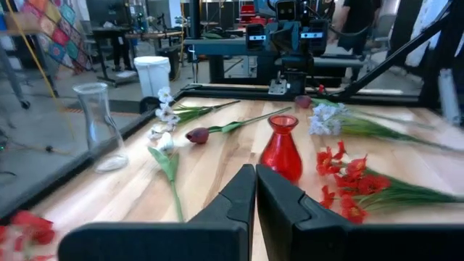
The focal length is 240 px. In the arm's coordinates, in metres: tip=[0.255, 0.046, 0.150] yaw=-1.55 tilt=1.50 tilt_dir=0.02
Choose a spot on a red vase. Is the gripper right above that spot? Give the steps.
Red vase: at (282, 148)
Going straight down, the gripper lands: below the image
Error right in the image ≈ 0.055 m
Error up in the image ≈ 0.205 m
Image right, in the arm's axes = (cos(yaw), sin(yaw)) = (cos(-1.55), sin(-1.55)) = (0.021, -1.000)
Image up, in the arm's axes = (-sin(yaw), cos(yaw)) = (1.000, 0.021)
Move = error right * image right + error up * image up = 0.055 * (0.021, -1.000) + 0.205 * (1.000, 0.021) = (0.206, -0.051) m
New position = tip + move = (0.255, 0.046) + (0.206, -0.051) = (0.461, -0.005) m
Distance to move = sqrt(0.206^2 + (-0.051)^2) = 0.212 m
Lined up (within 0.02 m)? 0.212 >= 0.02, so no
